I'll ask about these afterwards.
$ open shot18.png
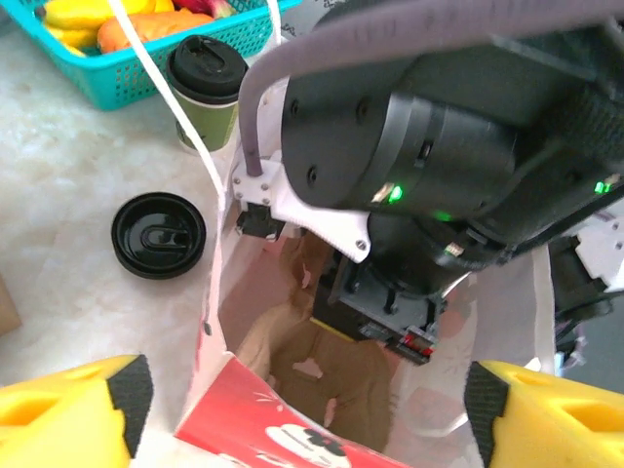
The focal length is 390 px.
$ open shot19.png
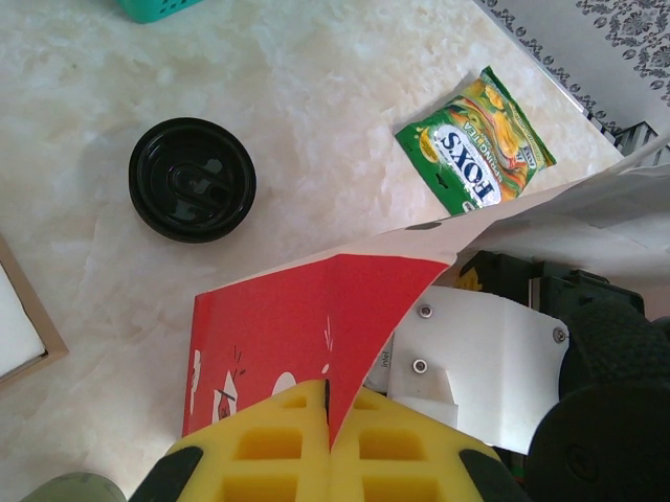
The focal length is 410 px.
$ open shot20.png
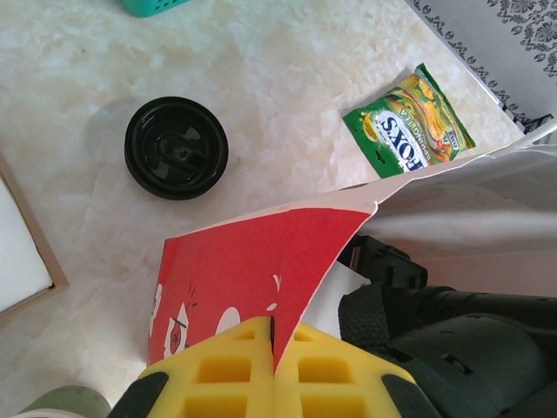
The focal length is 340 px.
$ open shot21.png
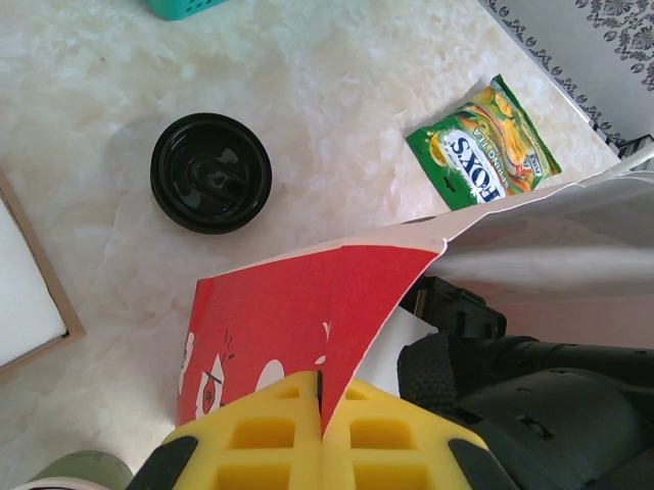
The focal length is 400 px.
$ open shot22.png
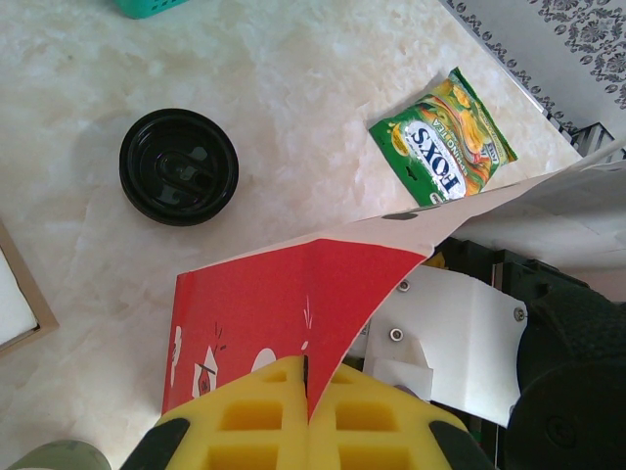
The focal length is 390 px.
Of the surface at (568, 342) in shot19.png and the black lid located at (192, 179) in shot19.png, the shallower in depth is the surface at (568, 342) in shot19.png.
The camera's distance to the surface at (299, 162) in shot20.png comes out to 15.3 inches.
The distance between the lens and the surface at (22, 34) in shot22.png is 12.0 inches.
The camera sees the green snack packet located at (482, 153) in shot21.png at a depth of 16.4 inches.
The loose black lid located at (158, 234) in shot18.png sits 15.6 inches from the camera.
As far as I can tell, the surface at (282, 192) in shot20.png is 14.7 inches from the camera.
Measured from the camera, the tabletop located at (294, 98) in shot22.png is 15.5 inches away.
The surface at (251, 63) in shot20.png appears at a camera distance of 15.3 inches.
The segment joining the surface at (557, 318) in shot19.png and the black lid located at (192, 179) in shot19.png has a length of 10.2 inches.
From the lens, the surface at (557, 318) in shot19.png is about 6.8 inches away.
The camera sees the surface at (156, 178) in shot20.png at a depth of 11.5 inches.
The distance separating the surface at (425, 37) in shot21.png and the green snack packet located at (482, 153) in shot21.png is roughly 6.3 inches.
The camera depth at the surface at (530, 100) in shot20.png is 23.4 inches.
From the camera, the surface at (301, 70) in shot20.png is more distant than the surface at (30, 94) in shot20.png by 4.6 inches.
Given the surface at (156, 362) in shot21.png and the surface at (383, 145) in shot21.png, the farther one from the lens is the surface at (383, 145) in shot21.png.
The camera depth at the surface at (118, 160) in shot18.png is 17.7 inches.
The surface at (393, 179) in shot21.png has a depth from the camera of 16.1 inches.
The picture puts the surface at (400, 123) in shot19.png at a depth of 16.9 inches.
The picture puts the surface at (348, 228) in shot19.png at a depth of 15.0 inches.
